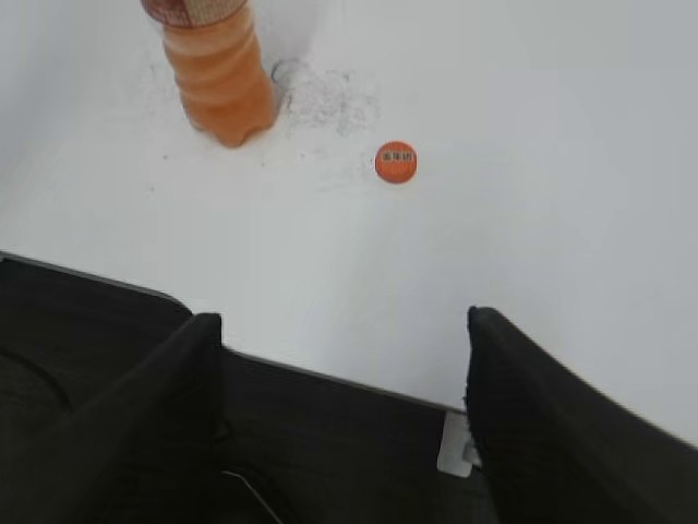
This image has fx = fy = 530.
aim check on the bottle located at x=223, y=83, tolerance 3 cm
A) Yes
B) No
B
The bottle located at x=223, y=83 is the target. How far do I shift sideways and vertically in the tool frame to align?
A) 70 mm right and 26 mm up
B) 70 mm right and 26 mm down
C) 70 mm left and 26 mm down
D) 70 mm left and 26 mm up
D
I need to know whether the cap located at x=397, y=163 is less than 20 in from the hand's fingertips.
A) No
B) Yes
B
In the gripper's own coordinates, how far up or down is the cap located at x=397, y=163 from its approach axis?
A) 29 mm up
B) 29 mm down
B
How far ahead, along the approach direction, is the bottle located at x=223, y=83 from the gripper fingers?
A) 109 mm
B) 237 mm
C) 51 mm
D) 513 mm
B
